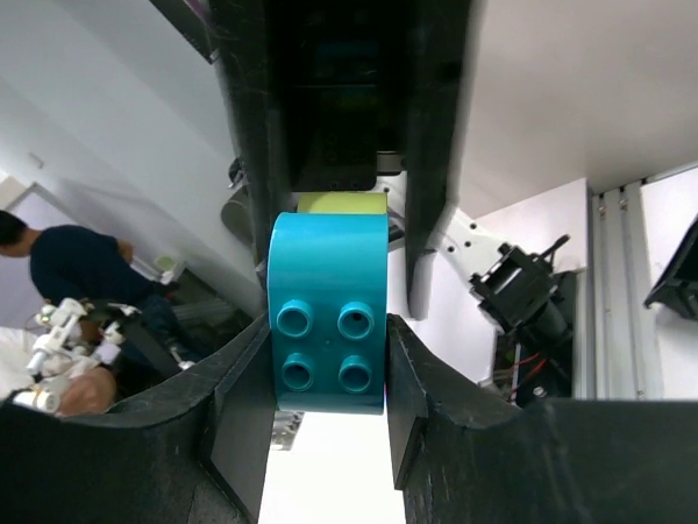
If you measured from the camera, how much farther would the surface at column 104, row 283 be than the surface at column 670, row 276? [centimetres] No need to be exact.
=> 163cm.
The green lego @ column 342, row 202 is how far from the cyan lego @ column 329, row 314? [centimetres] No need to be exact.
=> 6cm.
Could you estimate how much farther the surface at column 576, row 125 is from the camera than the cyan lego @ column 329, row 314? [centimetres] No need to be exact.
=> 55cm.
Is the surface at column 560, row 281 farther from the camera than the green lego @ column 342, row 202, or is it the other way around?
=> The surface at column 560, row 281.
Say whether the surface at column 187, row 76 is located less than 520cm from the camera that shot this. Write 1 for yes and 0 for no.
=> 1
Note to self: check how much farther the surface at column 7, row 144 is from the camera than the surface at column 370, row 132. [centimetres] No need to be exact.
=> 245cm.
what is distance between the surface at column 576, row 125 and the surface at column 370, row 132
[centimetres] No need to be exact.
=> 60cm.
